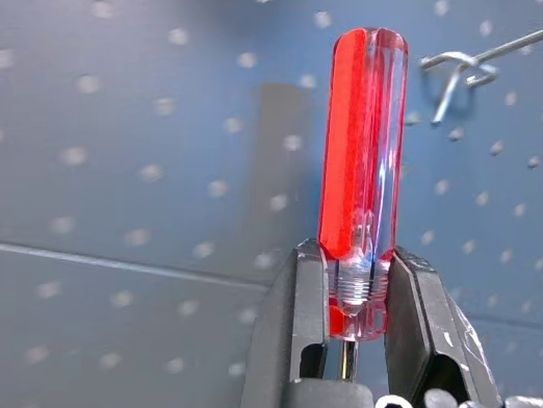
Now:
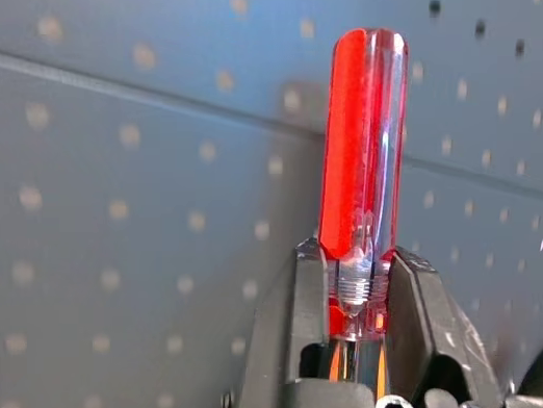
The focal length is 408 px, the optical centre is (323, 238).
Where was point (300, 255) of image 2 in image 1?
on the gripper
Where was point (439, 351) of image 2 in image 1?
on the gripper
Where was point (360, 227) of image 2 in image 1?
moved
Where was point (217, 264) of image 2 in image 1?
hidden
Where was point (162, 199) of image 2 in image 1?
hidden
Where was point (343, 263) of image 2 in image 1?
moved
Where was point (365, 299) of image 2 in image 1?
moved
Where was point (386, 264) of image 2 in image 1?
on the gripper
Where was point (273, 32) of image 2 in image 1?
hidden
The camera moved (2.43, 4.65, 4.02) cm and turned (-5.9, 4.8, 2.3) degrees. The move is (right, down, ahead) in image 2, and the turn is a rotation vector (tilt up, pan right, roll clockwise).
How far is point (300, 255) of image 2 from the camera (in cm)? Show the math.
In image 1: it moves with the camera, so can't triangulate
Depth ≈ 10.6 cm
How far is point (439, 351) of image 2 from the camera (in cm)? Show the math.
In image 1: it moves with the camera, so can't triangulate
Depth ≈ 7.7 cm
